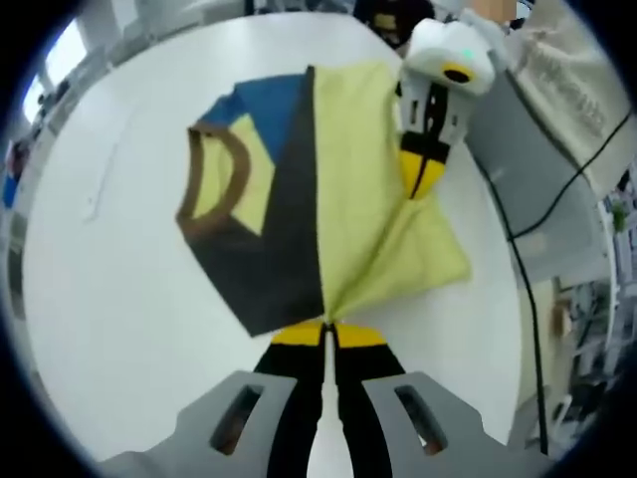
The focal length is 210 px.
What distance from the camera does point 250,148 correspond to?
0.675 ft

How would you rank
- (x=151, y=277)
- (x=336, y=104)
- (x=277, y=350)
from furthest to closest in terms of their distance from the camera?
(x=336, y=104) → (x=151, y=277) → (x=277, y=350)

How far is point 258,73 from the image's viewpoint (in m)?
0.262

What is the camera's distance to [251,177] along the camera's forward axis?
0.196 meters

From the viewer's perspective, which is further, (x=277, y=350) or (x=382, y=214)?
(x=382, y=214)

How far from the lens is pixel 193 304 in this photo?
6.11 inches

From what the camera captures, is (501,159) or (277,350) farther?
(501,159)

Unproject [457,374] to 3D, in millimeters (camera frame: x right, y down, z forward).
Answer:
(143, 154, 159)

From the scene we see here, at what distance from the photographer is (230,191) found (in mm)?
187

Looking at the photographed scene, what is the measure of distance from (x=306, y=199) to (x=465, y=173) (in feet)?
0.738

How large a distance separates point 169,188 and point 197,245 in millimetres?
91

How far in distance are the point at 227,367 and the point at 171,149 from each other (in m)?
0.256

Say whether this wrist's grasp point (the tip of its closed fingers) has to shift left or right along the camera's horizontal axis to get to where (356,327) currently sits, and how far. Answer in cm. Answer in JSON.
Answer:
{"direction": "right", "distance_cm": 1.8}

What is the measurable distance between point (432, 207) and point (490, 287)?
12.8 centimetres

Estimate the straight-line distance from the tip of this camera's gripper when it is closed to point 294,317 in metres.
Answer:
0.045

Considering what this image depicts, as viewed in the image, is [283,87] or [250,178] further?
[283,87]

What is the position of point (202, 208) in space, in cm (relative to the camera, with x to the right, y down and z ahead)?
(-11.9, -2.4, 17.8)

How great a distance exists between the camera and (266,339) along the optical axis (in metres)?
0.156

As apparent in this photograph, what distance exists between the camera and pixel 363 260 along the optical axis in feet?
0.556

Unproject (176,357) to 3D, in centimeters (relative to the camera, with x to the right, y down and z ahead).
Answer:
(-14.0, 11.6, 13.5)

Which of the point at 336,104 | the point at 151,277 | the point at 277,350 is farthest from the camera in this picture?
the point at 336,104

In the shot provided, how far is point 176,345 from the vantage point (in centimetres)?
13.9

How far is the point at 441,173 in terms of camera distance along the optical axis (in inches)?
7.26

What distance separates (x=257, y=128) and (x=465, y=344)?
336 mm

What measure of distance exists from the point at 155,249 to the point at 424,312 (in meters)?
0.276

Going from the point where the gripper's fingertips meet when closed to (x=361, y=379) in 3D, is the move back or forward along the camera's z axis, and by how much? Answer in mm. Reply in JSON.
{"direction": "back", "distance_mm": 66}

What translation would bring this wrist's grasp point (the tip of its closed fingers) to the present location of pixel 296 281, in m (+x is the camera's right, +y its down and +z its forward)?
(-0.022, -0.012, 0.043)
